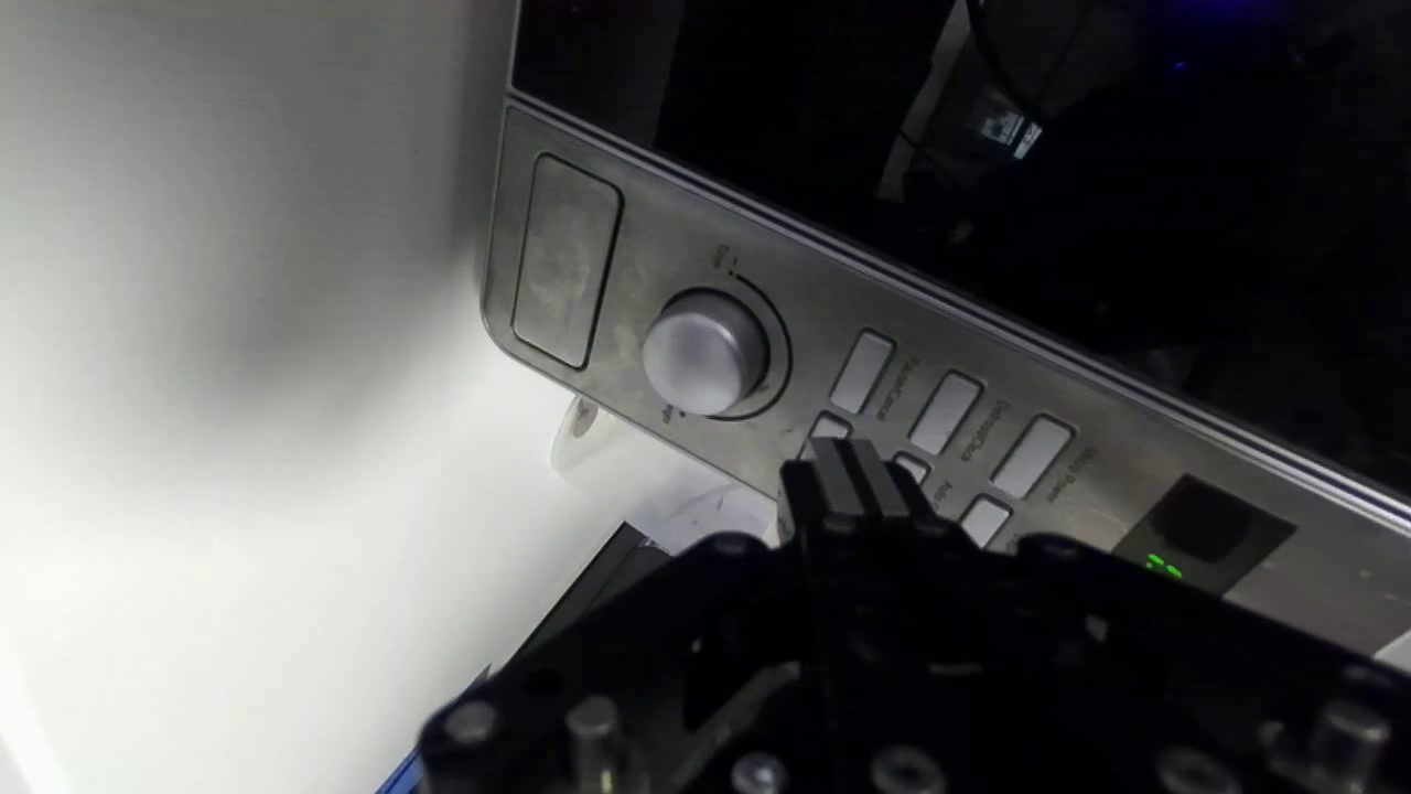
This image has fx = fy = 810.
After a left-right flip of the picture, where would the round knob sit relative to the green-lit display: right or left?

right

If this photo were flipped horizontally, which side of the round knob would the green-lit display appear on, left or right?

left

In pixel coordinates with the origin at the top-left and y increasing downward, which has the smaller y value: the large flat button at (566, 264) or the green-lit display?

the large flat button

